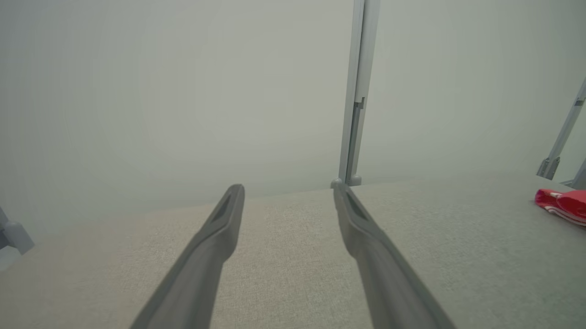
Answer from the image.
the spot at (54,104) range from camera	19.2in
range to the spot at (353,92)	26.2in
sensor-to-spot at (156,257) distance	11.2in
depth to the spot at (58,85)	18.7in
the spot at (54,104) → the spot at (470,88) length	46.6in
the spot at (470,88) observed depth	28.9in
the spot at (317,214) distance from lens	14.5in
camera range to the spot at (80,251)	11.9in
